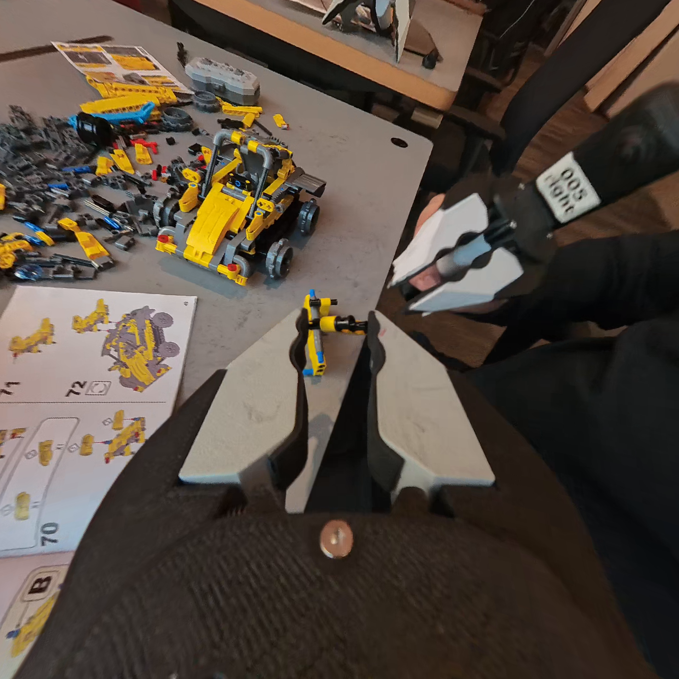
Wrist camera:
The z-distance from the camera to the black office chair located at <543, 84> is 957 millimeters.
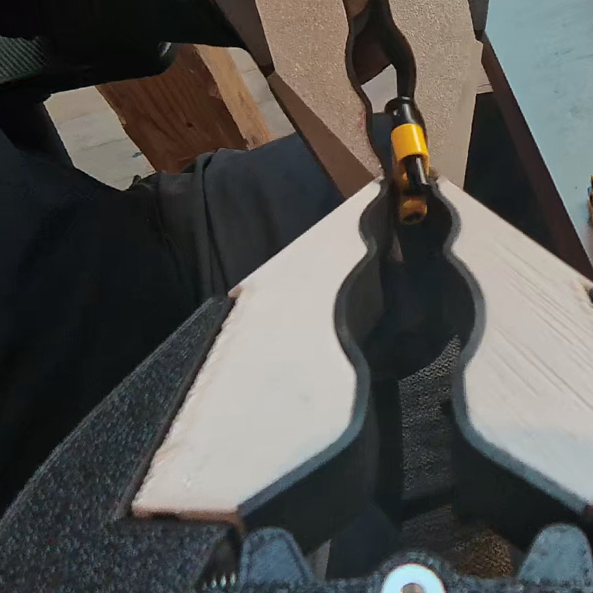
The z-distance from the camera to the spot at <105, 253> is 324 millimeters.
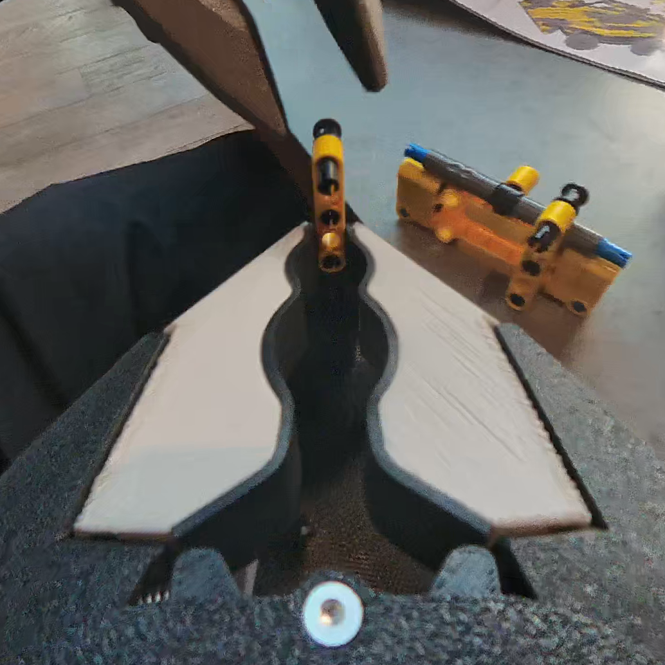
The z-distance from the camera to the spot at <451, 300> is 104 millimeters.
